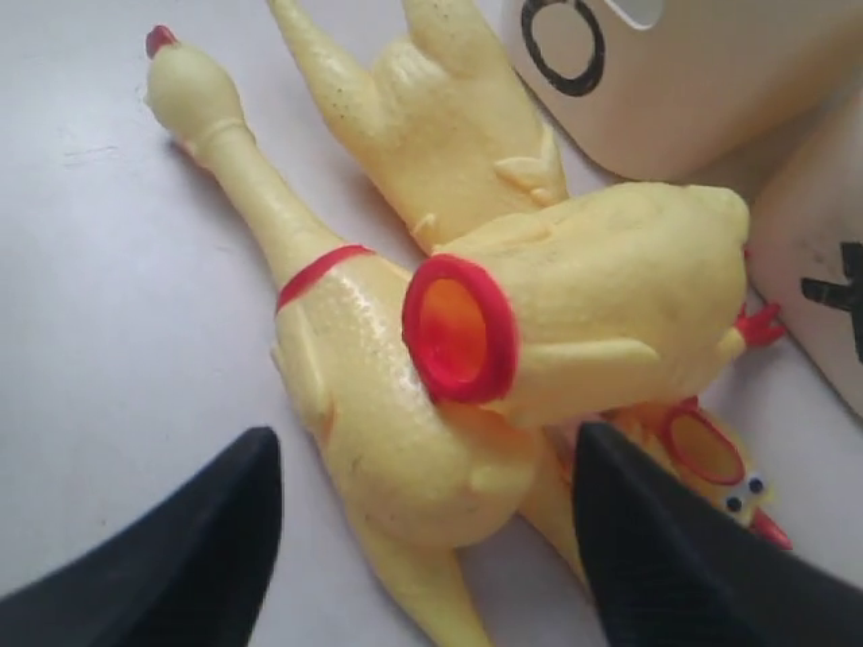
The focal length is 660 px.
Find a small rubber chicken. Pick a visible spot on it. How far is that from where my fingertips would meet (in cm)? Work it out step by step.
Where the fingertips would meet: pixel (426, 471), depth ≈ 12.0 cm
Small rubber chicken: pixel (441, 124), depth ≈ 30.8 cm
Forward = object depth - fingertip depth = 30.8 - 12.0 = 18.8 cm
Right of the fingertips ≈ 0.6 cm
Down from the fingertips ≈ -11.1 cm
Straight-line distance = sqrt(forward^2 + right^2 + down^2) = sqrt(18.8^2 + 0.6^2 + (-11.1)^2) = 21.8 cm
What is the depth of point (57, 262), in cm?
31.5
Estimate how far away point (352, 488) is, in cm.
24.5
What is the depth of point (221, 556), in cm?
8.8
